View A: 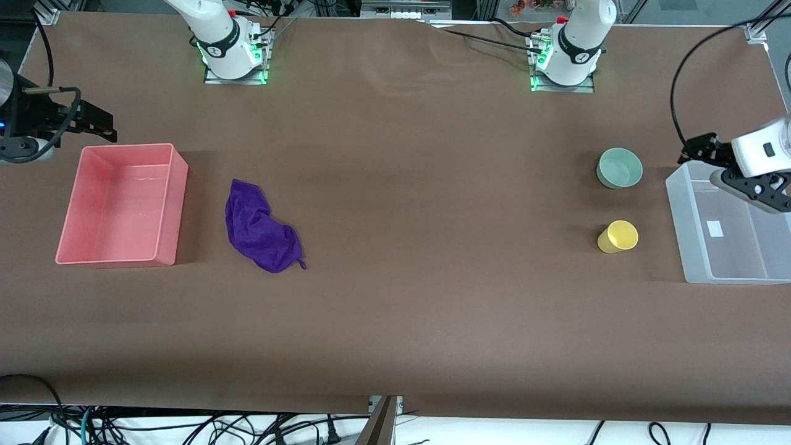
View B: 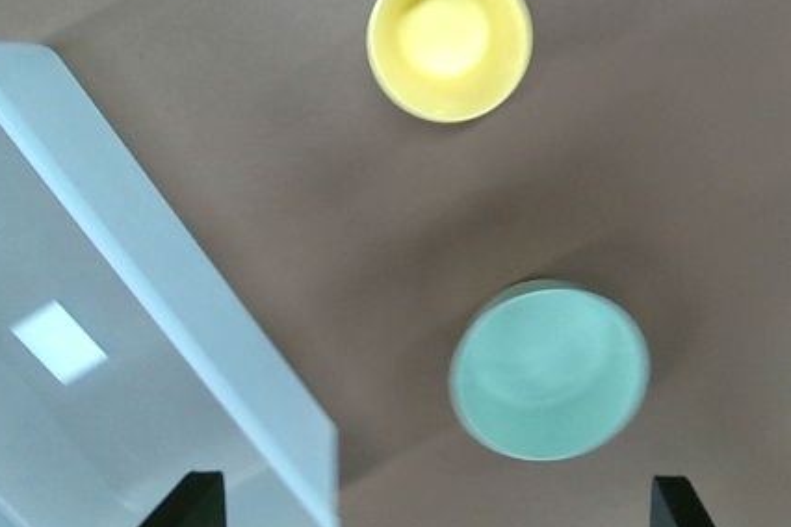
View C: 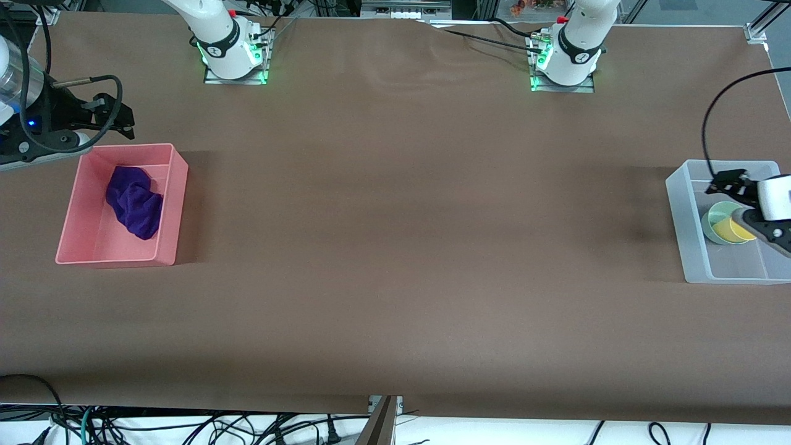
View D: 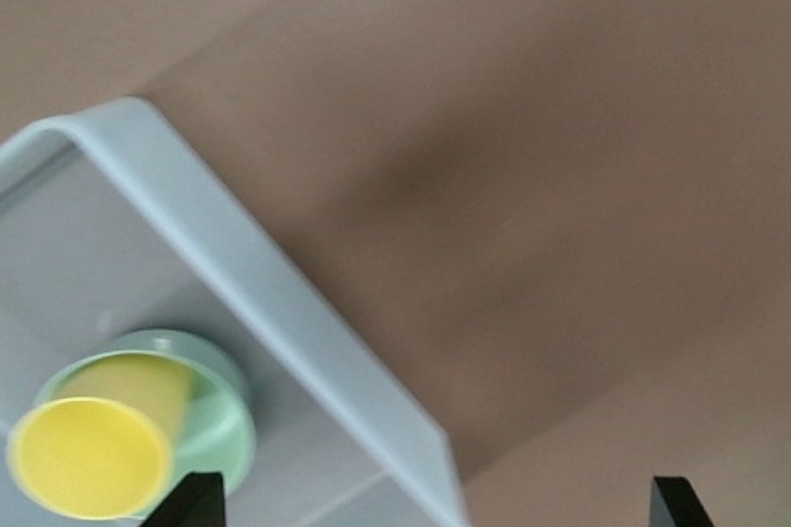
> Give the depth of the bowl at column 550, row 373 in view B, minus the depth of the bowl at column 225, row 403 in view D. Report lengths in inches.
2.9 inches
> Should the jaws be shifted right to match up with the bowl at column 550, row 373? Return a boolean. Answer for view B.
True
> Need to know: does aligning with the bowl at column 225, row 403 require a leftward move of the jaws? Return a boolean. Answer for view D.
True
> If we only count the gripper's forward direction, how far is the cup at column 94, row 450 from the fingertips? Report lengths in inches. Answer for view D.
~7.4 inches
